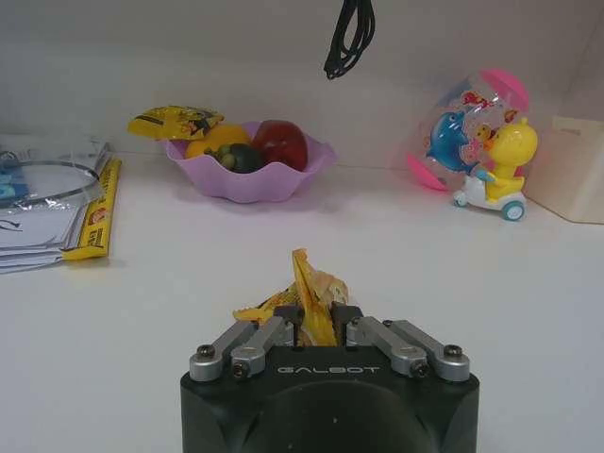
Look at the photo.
- Compute the depth of the surface at (119,310) in camera coordinates.
- 24.6 centimetres
- Which is the far one, the surface at (208,14) or the surface at (227,321)?
- the surface at (208,14)
- Tell me the distance between the camera and the surface at (506,379).
- 23.0 centimetres
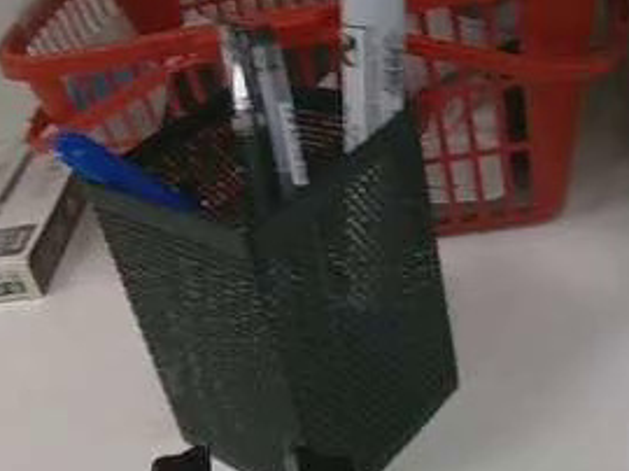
- Compute the depth of the surface at (588,411) in camera coordinates.
- 30.1 centimetres
- Which is the far one, the pen holder @ (285,294) or the surface at (602,213)?
- the surface at (602,213)
- Tell me the distance between the camera and the surface at (15,409).
- 35.6 centimetres
